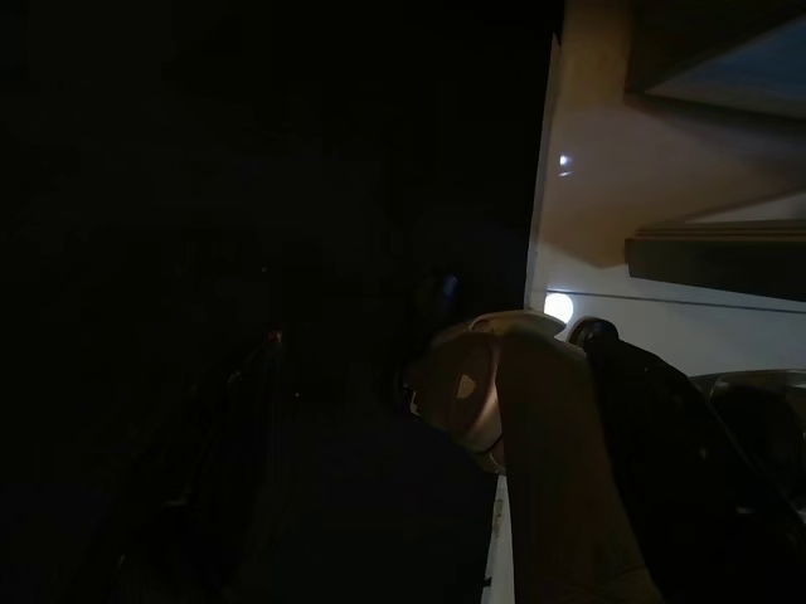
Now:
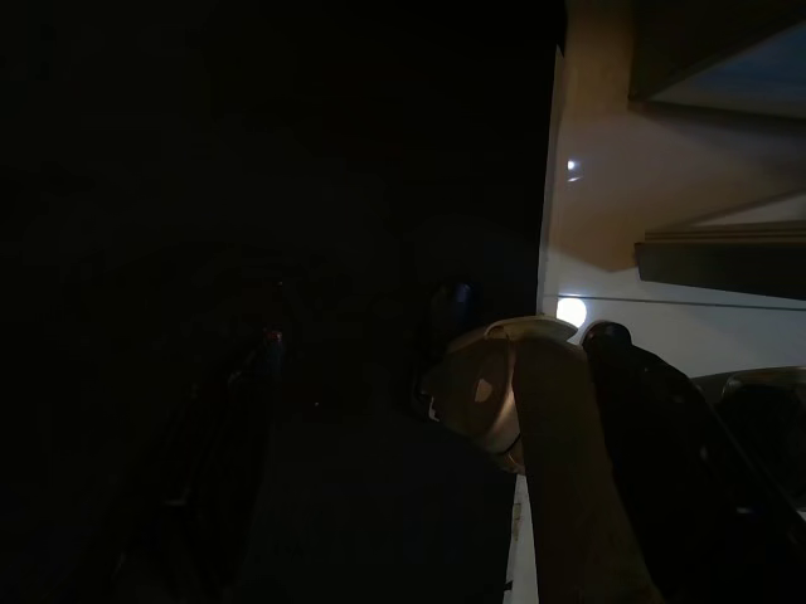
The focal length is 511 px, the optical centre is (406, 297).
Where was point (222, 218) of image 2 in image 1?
[201, 200]
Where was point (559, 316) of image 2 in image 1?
[547, 311]
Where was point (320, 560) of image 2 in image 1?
[296, 554]
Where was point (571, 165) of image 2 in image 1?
[563, 160]
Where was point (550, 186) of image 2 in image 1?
[542, 179]
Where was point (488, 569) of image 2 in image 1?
[467, 566]
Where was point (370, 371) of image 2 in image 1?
[352, 363]
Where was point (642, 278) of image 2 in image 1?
[632, 275]
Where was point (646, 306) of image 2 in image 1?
[635, 304]
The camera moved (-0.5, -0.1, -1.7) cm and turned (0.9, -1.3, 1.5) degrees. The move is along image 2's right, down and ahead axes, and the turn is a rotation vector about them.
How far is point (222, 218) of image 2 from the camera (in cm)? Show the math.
Same point in image 1: (201, 200)
Lens distortion: small
Without the rotation = (201, 200) rotated by (-0.9, 1.3, -1.5) degrees = (213, 214)
Shift in x = 213 - 222 = -9 px, too small to triangulate
Estimated depth ≈ 60.8 cm
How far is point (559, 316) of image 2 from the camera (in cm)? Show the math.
Same point in image 1: (547, 311)
Lens distortion: small
Without the rotation = (547, 311) rotated by (-0.9, 1.3, -1.5) degrees = (560, 315)
Shift in x = 560 - 559 = 1 px, too small to triangulate
Estimated depth ≈ 69.5 cm
